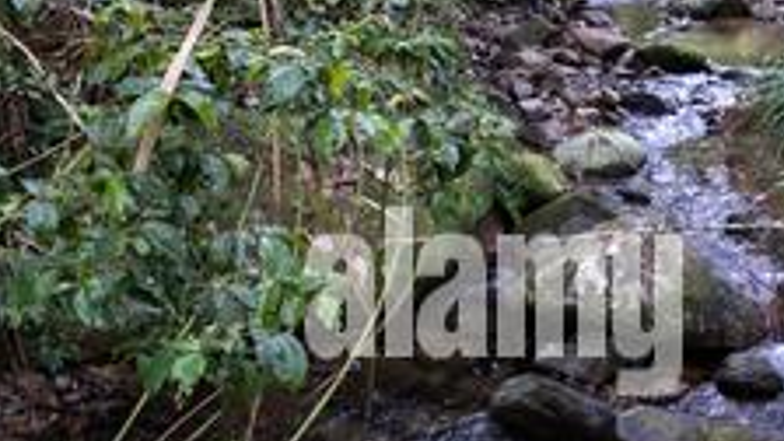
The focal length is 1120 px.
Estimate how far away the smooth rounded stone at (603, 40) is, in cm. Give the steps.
Edges: (568, 31), (628, 47)
Real span ≈ 38.8 cm
Span in the image = √((628 - 568)² + (47 - 31)²) = 62 px
Depth = focal length × real span / span in the image = 1120 × 38.8 / 62 = 700.9 cm
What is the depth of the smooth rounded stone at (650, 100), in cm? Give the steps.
Edges: (620, 96), (675, 108)
Real span ≈ 31.1 cm
Span in the image = √((675 - 620)² + (108 - 96)²) = 56 px
Depth = focal length × real span / span in the image = 1120 × 31.1 / 56 = 622.0 cm
